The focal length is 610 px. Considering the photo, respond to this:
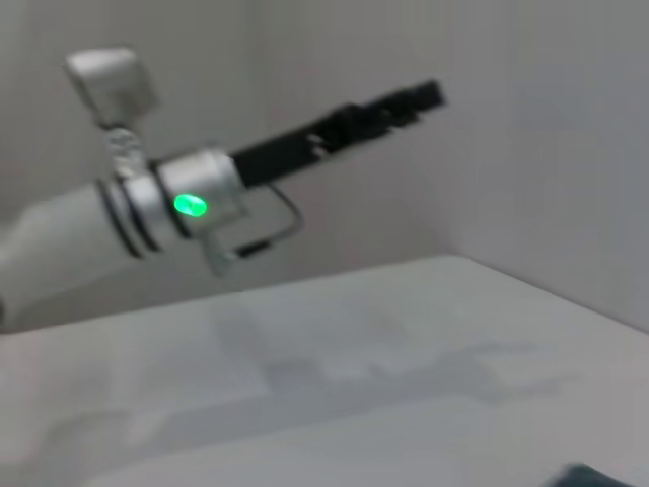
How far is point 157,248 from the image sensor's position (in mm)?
479

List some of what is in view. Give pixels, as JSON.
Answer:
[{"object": "shorts", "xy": [582, 475]}]

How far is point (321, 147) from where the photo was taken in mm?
499

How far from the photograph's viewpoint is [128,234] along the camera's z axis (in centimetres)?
46.2

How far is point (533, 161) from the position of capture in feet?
2.15

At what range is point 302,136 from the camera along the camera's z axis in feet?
1.63

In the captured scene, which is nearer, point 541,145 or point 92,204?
point 92,204

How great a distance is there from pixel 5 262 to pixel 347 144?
0.27 meters

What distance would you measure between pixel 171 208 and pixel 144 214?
0.80 inches

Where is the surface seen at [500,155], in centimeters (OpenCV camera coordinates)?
(19.2, -10.2, 70.2)

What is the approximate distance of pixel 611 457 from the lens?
41.4cm

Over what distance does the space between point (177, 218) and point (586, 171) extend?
38.4 cm

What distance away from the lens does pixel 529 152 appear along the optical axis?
658 millimetres

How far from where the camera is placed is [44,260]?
0.45m

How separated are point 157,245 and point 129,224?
0.03 m

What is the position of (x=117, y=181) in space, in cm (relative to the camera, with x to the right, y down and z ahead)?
(-16.1, -4.8, 46.4)
